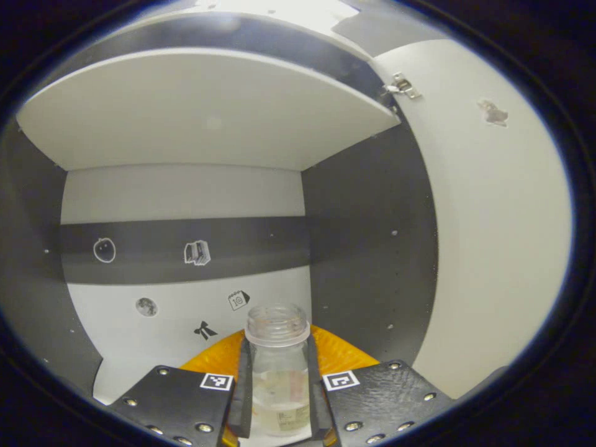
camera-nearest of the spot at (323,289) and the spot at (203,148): the spot at (203,148)
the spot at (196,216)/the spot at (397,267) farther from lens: the spot at (196,216)
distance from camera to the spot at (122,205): 232 mm
